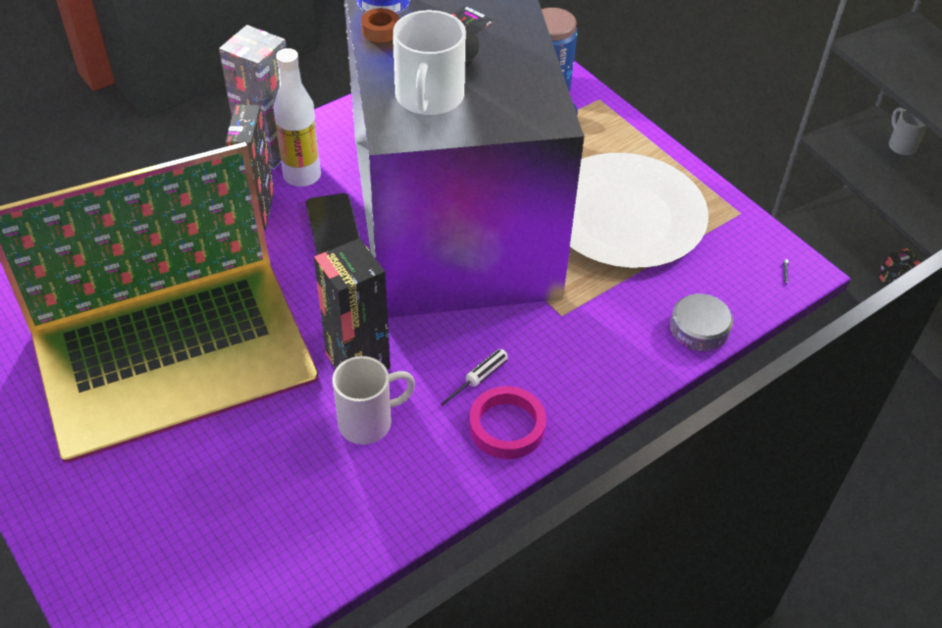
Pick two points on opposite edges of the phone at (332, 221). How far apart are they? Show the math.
Real span ≈ 6.8 cm
Opposite edges: (311, 227), (353, 216)
Span in pixels = √((353 - 311)² + (227 - 216)²) = 43 px
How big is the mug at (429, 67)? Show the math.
Real span ≈ 12.9 cm
Opposite edges: (429, 11), (429, 114)
Span in pixels = 114 - 11 = 103 px
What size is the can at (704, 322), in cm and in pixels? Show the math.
Real span ≈ 8.2 cm
Opposite edges: (672, 315), (731, 329)
Span in pixels = √((731 - 672)² + (329 - 315)²) = 61 px
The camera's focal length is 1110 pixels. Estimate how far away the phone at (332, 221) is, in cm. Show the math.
Depth = focal length × real span / span in pixels = 1110 × 6.8 / 43 = 175.5 cm
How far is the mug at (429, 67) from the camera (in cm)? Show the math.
Depth = focal length × real span / span in pixels = 1110 × 12.9 / 103 = 139.0 cm
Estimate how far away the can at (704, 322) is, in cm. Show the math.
Depth = focal length × real span / span in pixels = 1110 × 8.2 / 61 = 149.2 cm
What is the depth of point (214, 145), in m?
3.222
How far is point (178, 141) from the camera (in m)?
3.229
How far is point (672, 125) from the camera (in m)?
3.328
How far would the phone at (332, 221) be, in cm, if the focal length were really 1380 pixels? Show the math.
Depth = focal length × real span / span in pixels = 1380 × 6.8 / 43 = 218.2 cm
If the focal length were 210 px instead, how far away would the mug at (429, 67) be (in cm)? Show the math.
Depth = focal length × real span / span in pixels = 210 × 12.9 / 103 = 26.3 cm
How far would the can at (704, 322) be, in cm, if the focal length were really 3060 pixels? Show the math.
Depth = focal length × real span / span in pixels = 3060 × 8.2 / 61 = 411.3 cm
